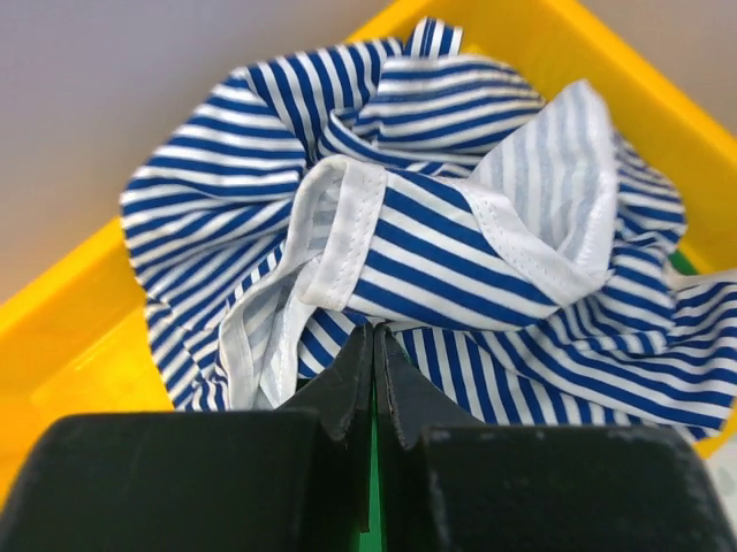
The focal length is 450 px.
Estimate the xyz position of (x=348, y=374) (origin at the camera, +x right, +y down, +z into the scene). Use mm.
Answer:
(-6, 20, 100)

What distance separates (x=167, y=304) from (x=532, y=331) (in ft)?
0.553

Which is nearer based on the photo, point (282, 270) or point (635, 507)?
point (635, 507)

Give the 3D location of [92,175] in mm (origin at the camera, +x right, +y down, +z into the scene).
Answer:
(-124, -47, 195)

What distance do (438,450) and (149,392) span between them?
0.259 meters

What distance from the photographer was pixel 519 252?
0.550 ft

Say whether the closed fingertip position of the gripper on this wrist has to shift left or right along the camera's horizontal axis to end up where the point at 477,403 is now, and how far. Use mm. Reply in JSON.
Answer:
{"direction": "right", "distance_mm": 44}

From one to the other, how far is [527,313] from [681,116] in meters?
0.133

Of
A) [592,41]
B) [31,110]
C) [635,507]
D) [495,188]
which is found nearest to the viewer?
[635,507]

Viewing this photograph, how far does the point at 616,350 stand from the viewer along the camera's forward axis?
18.6 centimetres

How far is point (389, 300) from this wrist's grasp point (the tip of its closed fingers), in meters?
0.021

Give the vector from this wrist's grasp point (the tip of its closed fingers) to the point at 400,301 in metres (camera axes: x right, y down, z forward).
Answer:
(0.010, -0.011, 0.017)

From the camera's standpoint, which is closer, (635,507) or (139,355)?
(635,507)

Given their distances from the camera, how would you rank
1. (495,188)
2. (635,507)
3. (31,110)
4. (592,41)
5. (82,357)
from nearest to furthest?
(635,507)
(31,110)
(495,188)
(592,41)
(82,357)

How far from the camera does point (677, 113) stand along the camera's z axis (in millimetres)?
214

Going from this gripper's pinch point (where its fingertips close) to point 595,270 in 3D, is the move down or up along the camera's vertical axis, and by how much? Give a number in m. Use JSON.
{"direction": "up", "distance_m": 0.023}

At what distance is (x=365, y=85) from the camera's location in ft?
0.699

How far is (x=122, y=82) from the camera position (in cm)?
17.0

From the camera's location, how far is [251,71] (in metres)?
0.194

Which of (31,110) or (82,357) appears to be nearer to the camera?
(31,110)

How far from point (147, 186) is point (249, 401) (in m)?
0.101

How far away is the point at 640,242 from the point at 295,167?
0.156 meters

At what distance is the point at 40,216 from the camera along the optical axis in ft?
0.635

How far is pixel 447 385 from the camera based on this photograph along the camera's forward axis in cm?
19.6

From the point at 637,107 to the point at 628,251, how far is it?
0.288ft

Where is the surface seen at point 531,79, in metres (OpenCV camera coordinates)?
(0.092, -0.122, 0.269)

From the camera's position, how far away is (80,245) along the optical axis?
20.6cm
